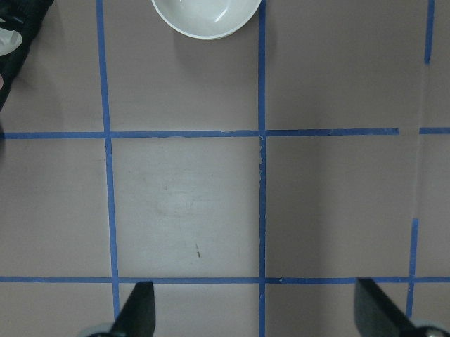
tool-frame move to the bowl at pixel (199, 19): 55 mm left, 240 mm up, 345 mm forward
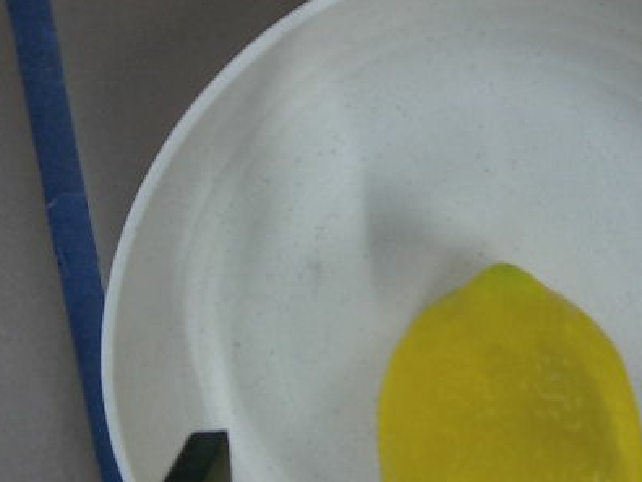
tool-frame move to the lemon: 11 mm right, 5 mm up, 9 mm back
